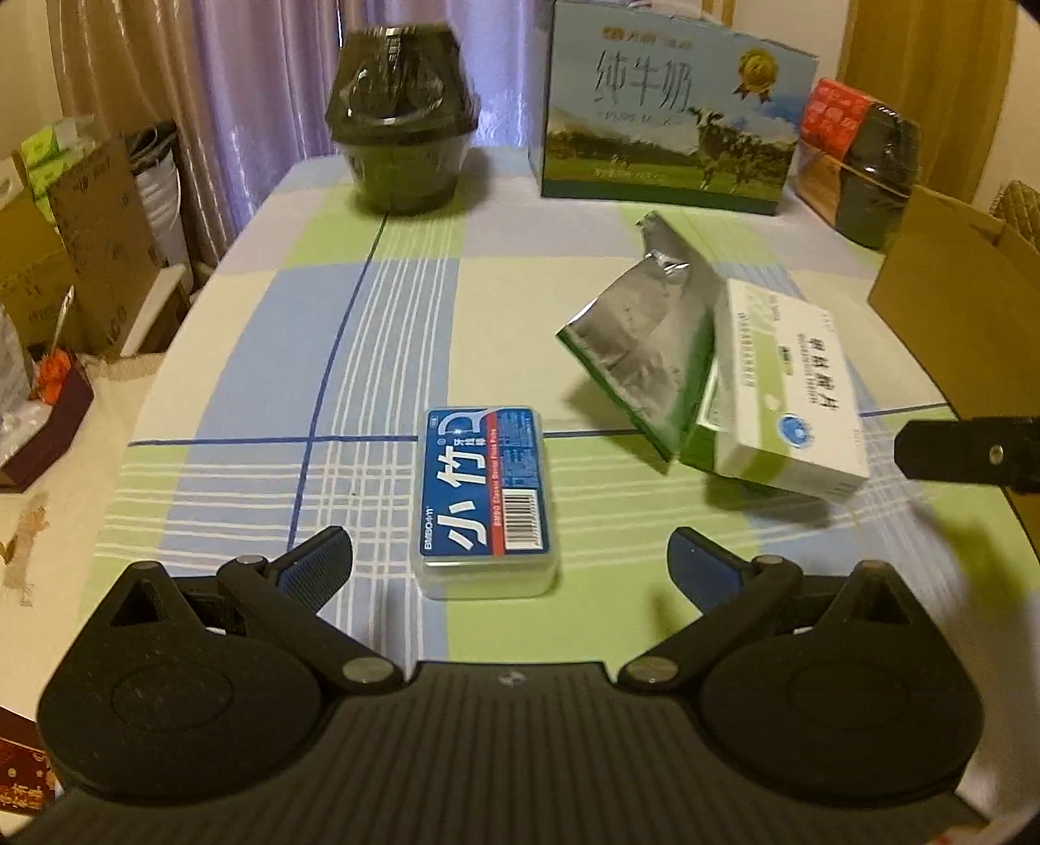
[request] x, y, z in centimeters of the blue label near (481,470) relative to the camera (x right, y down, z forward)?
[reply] (-1.2, 2.3, 19.6)
